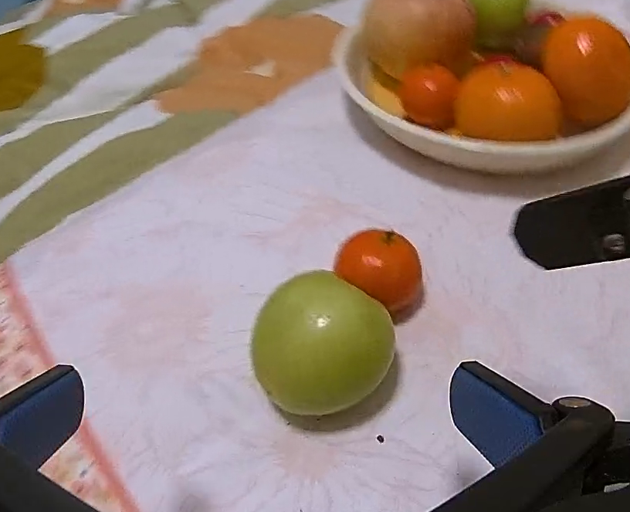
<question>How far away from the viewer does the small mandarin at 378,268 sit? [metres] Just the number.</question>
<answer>0.238</answer>
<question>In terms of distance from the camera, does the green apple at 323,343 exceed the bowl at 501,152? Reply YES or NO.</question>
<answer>NO</answer>
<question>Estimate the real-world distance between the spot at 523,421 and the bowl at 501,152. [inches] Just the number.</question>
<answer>7.5</answer>
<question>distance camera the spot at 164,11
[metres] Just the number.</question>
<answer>0.809</answer>
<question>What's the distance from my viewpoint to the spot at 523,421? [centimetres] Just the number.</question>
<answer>10.5</answer>
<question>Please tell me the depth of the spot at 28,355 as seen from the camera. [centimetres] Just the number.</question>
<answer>26.1</answer>
